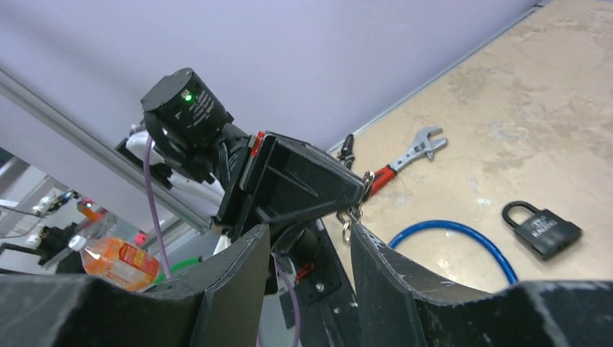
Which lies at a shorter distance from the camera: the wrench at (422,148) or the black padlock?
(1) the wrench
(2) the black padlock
2
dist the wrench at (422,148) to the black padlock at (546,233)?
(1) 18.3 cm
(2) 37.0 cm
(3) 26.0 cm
3
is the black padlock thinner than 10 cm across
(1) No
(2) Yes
2
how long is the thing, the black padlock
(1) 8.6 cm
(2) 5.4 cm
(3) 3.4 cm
1
